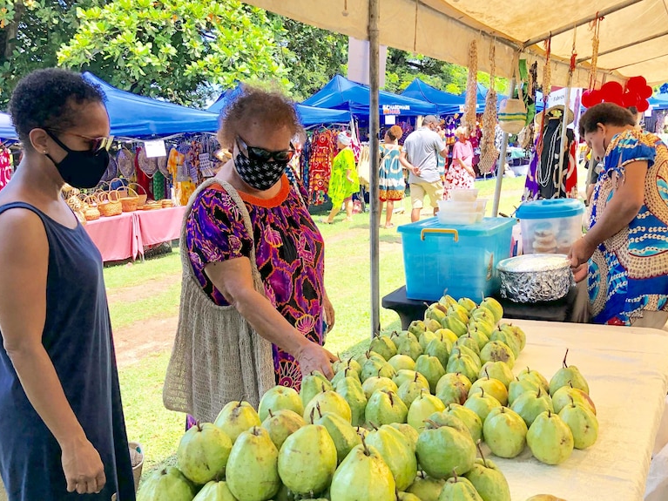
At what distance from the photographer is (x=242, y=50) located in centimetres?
1409

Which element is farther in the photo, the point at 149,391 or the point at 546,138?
the point at 546,138

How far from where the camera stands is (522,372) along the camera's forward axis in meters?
1.71

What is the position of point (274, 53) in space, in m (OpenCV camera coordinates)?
(-1.64, -5.47, 15.81)

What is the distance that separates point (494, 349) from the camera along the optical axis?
193 centimetres

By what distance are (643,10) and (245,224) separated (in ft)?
15.3

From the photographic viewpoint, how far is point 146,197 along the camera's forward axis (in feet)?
33.0

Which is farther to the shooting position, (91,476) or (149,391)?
(149,391)

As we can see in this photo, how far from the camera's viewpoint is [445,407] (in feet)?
4.96

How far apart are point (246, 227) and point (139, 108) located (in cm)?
740

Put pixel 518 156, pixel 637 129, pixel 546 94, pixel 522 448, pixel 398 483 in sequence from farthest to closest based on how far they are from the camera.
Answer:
pixel 518 156
pixel 546 94
pixel 637 129
pixel 522 448
pixel 398 483

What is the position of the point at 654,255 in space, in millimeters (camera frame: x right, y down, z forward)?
(1620, 26, 2850)

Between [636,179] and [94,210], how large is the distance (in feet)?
22.6

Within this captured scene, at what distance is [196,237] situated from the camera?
1977 millimetres

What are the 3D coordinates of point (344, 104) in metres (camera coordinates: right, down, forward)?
(0.23, -3.18, 12.40)

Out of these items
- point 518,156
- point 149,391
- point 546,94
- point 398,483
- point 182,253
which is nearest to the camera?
point 398,483

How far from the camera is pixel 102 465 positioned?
1656 millimetres

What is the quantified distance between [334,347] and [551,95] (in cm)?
404

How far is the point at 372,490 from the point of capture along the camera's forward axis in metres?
0.98

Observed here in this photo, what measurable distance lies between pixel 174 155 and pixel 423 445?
10.1 metres

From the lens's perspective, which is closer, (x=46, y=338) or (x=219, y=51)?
(x=46, y=338)

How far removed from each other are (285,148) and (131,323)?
173 inches

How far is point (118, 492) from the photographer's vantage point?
1.96 meters
